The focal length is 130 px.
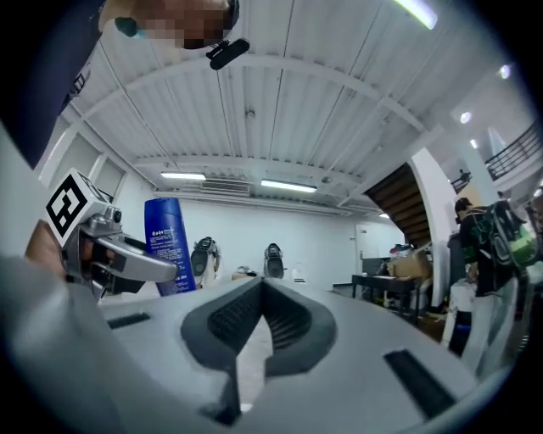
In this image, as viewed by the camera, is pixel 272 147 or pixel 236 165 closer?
pixel 272 147

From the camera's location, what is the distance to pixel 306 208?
11.750 ft

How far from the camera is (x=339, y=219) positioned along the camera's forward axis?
3.942m

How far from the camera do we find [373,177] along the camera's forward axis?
2047 millimetres

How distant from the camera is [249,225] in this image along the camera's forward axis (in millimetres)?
3707

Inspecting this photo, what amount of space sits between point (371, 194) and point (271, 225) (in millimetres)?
2840

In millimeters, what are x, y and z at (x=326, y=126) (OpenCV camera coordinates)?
(909, -1316, 1545)

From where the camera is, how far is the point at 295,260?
3508mm

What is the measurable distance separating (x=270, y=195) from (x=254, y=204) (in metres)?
0.581

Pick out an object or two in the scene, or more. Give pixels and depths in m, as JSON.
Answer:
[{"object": "bottle", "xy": [169, 247], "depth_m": 0.144}]

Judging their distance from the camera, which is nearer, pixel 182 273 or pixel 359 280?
pixel 182 273

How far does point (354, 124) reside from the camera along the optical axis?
1.387m

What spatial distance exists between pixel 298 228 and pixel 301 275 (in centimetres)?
136.7

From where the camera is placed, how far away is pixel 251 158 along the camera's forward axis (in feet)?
7.912

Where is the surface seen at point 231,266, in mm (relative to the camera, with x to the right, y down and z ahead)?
(-902, 1379, 3363)

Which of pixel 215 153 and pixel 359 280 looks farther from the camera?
pixel 215 153

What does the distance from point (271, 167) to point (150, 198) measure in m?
3.980

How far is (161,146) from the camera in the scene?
72.83 inches
